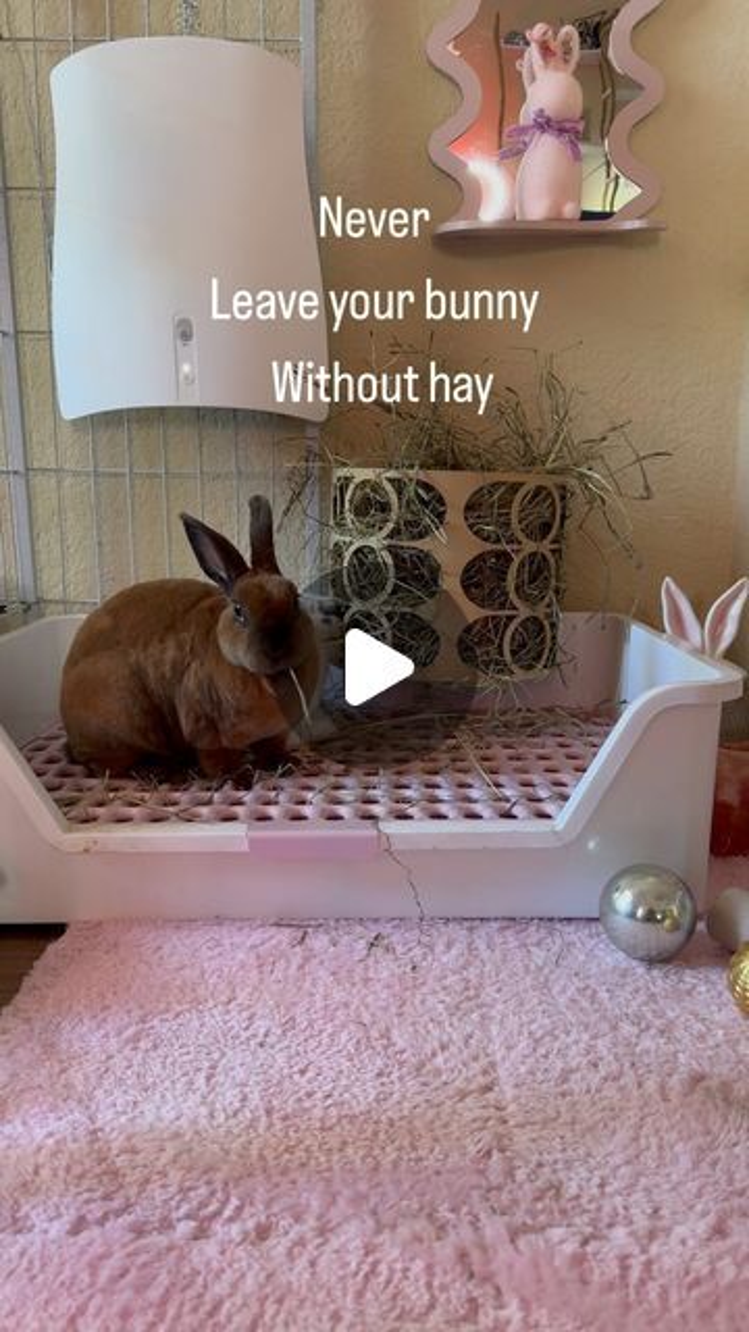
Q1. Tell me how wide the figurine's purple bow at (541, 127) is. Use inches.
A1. 3.0 in

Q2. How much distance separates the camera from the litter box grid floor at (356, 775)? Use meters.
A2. 1.164 m

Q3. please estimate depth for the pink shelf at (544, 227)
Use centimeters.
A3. 131.6 cm

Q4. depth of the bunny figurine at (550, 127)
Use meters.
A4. 1.275 m

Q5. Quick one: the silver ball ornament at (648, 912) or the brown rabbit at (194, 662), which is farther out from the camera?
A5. The brown rabbit

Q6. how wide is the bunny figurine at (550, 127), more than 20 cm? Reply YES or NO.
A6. NO

